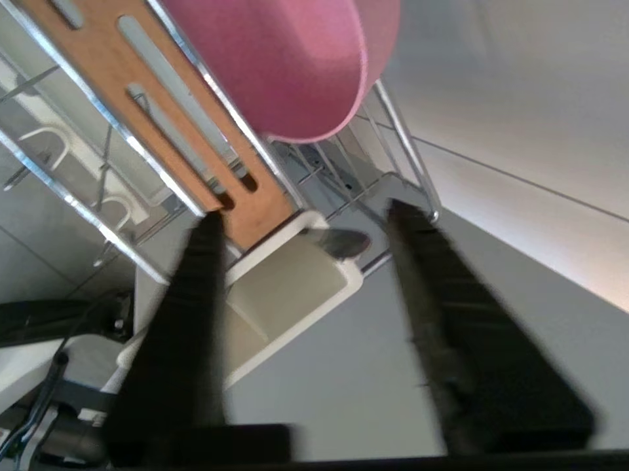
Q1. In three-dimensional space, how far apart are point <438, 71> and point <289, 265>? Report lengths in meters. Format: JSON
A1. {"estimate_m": 0.260}

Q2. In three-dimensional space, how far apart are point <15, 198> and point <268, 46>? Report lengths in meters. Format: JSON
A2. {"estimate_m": 0.688}

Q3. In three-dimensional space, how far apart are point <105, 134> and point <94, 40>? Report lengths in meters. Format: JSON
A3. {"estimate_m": 0.122}

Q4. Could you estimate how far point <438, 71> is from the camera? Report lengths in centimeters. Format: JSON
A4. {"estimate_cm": 43.6}

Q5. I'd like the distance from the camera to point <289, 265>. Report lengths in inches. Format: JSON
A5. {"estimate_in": 12.5}

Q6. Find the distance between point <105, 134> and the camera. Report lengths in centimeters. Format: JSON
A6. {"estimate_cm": 30.3}

